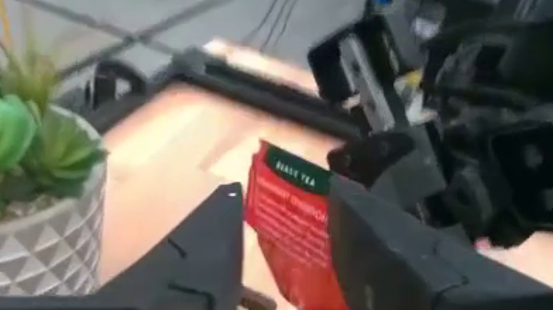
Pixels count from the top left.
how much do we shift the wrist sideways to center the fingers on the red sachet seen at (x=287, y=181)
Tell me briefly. About 5 millimeters to the right, I think.
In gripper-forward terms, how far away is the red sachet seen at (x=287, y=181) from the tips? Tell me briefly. Around 32 millimeters forward.
